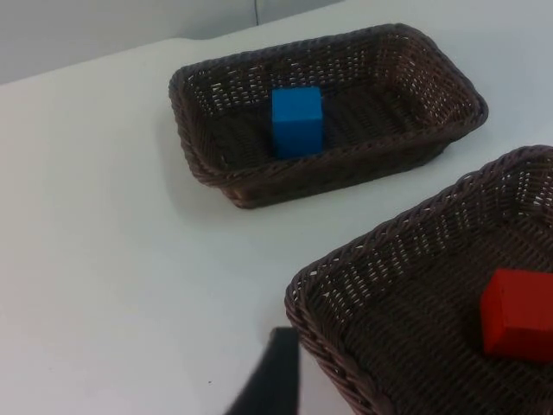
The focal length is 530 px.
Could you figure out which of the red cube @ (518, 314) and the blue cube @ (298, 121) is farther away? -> blue cube
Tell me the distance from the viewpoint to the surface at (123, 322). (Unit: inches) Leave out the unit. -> 17.9
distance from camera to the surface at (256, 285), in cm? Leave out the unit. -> 47.3
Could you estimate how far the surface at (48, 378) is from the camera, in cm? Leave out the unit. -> 42.6
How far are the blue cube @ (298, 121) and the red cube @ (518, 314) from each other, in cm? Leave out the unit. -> 26.1
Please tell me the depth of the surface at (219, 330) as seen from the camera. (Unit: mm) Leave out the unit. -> 446
